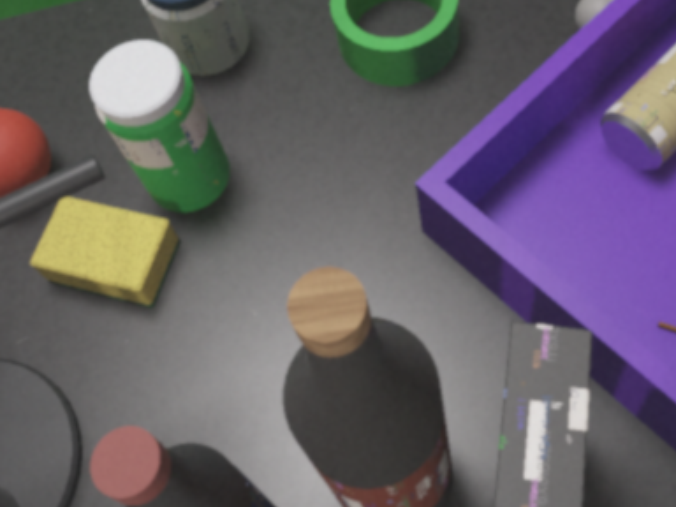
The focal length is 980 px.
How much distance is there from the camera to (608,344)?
58.2cm

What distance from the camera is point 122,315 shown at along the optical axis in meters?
0.715

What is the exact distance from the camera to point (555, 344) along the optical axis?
479 millimetres

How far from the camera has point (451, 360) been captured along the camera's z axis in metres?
0.669

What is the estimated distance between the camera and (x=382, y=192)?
0.728 metres

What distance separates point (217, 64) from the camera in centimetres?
77.6

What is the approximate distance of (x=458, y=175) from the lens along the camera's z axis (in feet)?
2.133

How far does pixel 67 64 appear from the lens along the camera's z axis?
81.6cm
